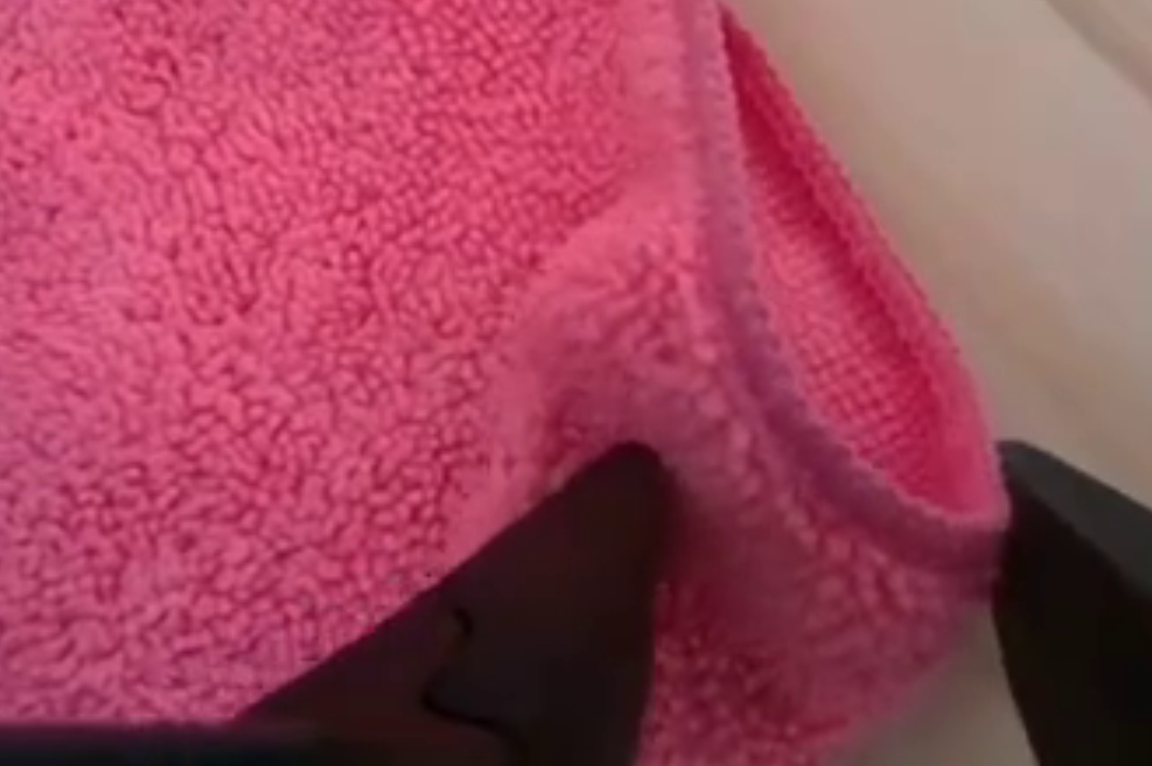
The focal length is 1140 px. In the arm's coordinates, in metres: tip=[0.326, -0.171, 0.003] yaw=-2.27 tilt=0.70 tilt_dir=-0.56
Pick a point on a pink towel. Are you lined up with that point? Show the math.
Pink towel: at (229, 110)
Spot straight below the gripper: (847, 481)
Offset right in the picture ≈ -0.071 m
Offset up in the picture ≈ 0.045 m
Picture right, in the arm's axes = (cos(yaw), sin(yaw)) = (cos(-2.27), sin(-2.27)) = (-0.644, -0.765)
Picture up, in the arm's axes = (-sin(yaw), cos(yaw)) = (0.765, -0.644)
Move = offset right × picture right + offset up × picture up = -0.071 × (-0.644, -0.765) + 0.045 × (0.765, -0.644) = (0.080, 0.025) m
Target = tip + move = (0.326, -0.171) + (0.080, 0.025) = (0.406, -0.146) m
Distance to move = √(0.080² + 0.025²) = 0.084 m
Lined up (within 0.02 m)? 0.084 ≥ 0.02, so no
